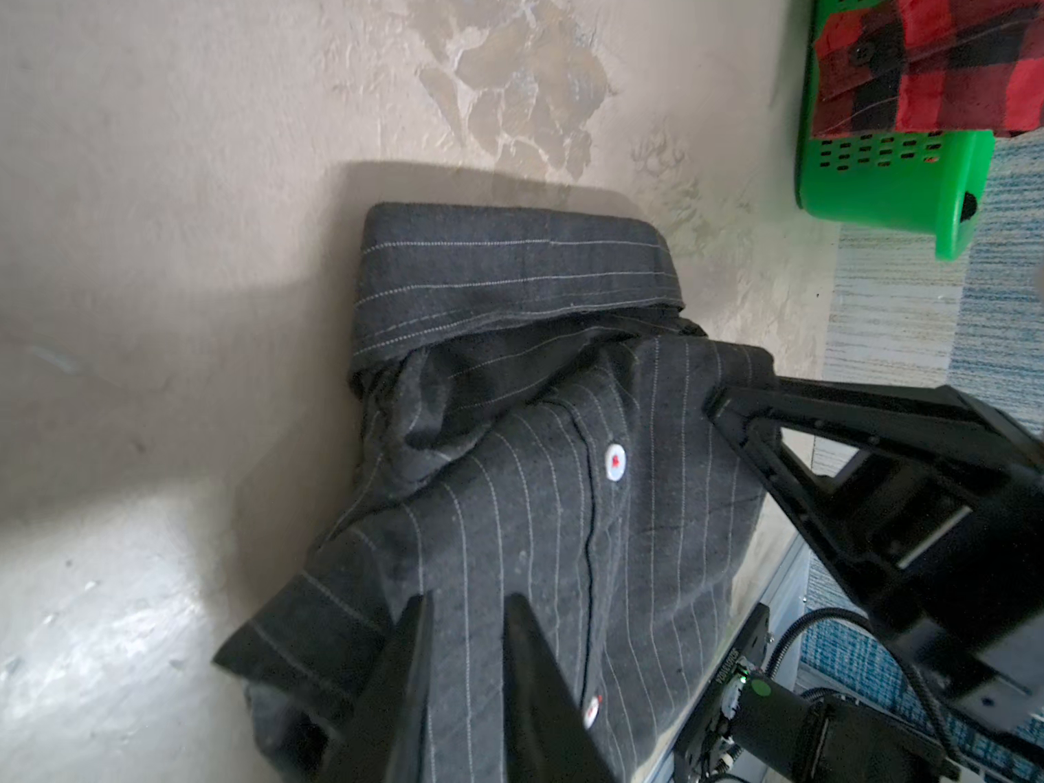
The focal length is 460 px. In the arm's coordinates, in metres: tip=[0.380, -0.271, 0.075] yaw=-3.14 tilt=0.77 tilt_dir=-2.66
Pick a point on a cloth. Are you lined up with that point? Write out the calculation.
Cloth: at (528, 357)
Where the gripper would land if lowered vertically: (333, 515)
Offset right in the image ≈ 0.064 m
Offset up in the image ≈ 0.042 m
Image right, in the arm's axes = (cos(yaw), sin(yaw)) = (cos(-3.14), sin(-3.14)) = (-1.000, -0.002)
Image up, in the arm's axes = (-sin(yaw), cos(yaw)) = (0.002, -1.000)
Move = offset right · image right + offset up · image up = 0.064 · (-1.000, -0.002) + 0.042 · (0.002, -1.000) = (-0.064, -0.042) m
Target = tip + move = (0.380, -0.271) + (-0.064, -0.042) = (0.316, -0.313) m
Length of the move = √((-0.064)² + (-0.042)²) = 0.077 m
Lined up (within 0.02 m)? 0.077 ≥ 0.02, so no
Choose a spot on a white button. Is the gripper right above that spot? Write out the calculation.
White button: at (616, 458)
Where the gripper would land if lowered vertically: (333, 515)
Offset right in the image ≈ 0.080 m
Offset up in the image ≈ 0.011 m
Image right, in the arm's axes = (cos(yaw), sin(yaw)) = (cos(-3.14), sin(-3.14)) = (-1.000, -0.002)
Image up, in the arm's axes = (-sin(yaw), cos(yaw)) = (0.002, -1.000)
Move = offset right · image right + offset up · image up = 0.080 · (-1.000, -0.002) + 0.011 · (0.002, -1.000) = (-0.080, -0.011) m
Target = tip + move = (0.380, -0.271) + (-0.080, -0.011) = (0.300, -0.282) m
Length of the move = √((-0.080)² + (-0.011)²) = 0.081 m
Lined up (within 0.02 m)? 0.081 ≥ 0.02, so no
